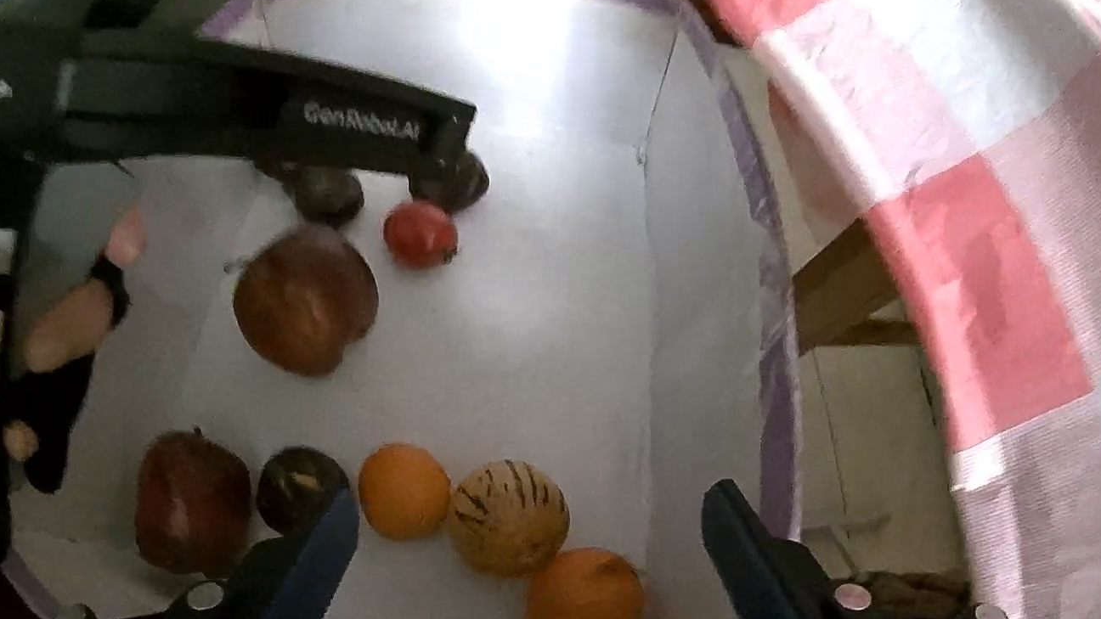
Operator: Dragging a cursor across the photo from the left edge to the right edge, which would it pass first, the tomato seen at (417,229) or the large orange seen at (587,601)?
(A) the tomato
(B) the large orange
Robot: A
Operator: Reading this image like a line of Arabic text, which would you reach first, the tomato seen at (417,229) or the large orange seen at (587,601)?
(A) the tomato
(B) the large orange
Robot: B
